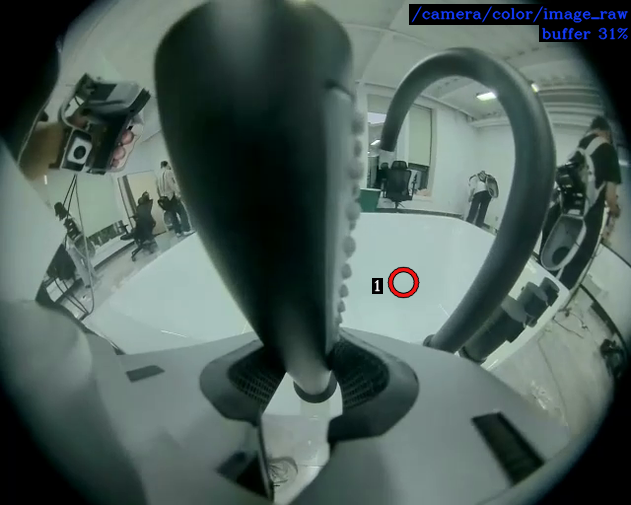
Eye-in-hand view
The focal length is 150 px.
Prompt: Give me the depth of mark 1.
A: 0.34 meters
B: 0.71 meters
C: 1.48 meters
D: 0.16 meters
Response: B

